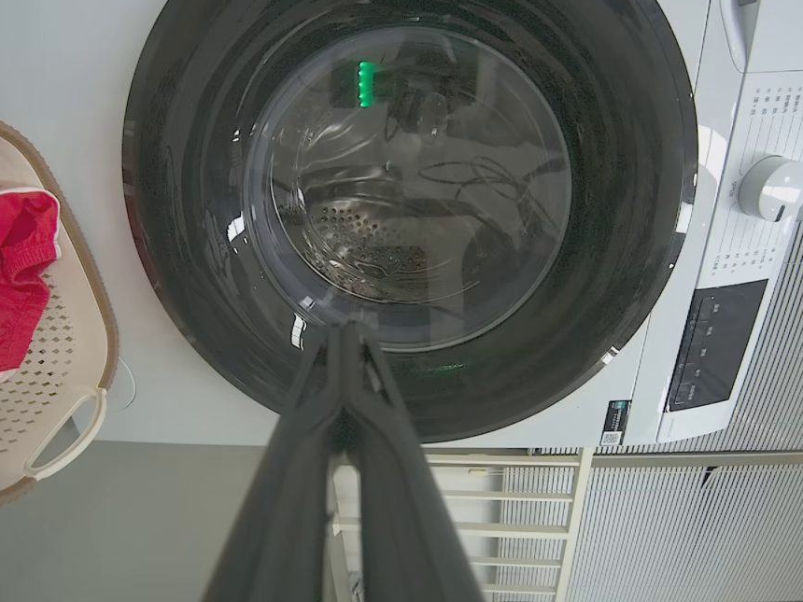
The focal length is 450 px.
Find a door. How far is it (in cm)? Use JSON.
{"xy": [412, 183], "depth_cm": 45.5}
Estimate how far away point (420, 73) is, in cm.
41.5
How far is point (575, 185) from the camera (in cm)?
40.7
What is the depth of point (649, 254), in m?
0.39
